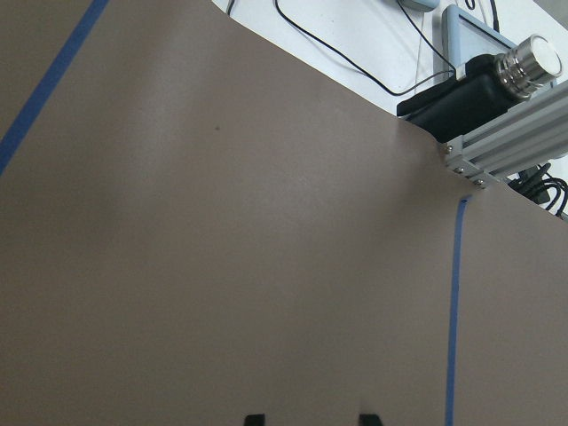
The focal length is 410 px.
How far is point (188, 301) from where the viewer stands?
289mm

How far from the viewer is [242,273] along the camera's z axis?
0.315m

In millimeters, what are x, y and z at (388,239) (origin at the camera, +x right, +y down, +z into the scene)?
(99, 23, 395)

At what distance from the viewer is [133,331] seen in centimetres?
26.7

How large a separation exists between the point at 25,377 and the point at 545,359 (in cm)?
49.1

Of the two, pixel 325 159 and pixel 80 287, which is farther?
pixel 325 159

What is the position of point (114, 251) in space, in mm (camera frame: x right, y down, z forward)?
(-114, 24, 276)

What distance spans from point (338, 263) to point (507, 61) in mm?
265

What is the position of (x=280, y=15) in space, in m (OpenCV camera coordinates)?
(-0.006, -0.275, 0.568)

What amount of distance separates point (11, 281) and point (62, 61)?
0.522 ft

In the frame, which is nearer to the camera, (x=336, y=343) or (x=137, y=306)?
(x=137, y=306)

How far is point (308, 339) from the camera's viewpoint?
0.325 metres

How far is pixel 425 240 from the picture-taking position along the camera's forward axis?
0.418 metres

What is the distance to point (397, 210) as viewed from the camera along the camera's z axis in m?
0.411

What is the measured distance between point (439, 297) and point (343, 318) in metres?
0.118

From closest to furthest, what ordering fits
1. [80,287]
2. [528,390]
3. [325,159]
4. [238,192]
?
[80,287] → [238,192] → [325,159] → [528,390]

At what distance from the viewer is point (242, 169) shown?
13.47 inches

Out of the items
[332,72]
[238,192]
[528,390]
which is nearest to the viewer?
[238,192]

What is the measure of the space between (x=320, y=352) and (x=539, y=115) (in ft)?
0.949

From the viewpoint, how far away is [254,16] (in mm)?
545

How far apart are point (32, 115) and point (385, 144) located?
316 mm

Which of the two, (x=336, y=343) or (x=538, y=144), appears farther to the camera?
(x=538, y=144)

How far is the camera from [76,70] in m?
0.299
